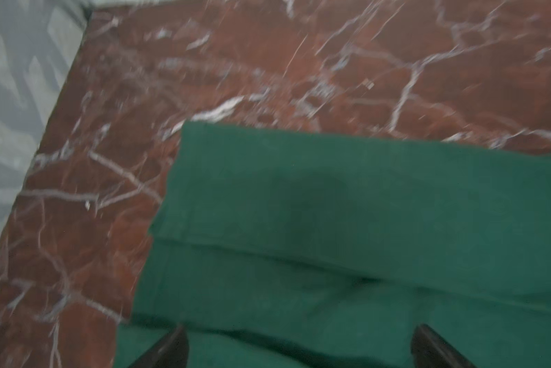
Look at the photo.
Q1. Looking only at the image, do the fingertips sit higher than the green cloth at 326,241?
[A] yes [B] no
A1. B

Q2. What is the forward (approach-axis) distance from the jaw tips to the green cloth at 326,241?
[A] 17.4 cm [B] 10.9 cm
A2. B

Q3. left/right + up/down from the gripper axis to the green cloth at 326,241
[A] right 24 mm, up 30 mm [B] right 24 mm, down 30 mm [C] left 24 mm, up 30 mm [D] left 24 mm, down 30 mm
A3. B

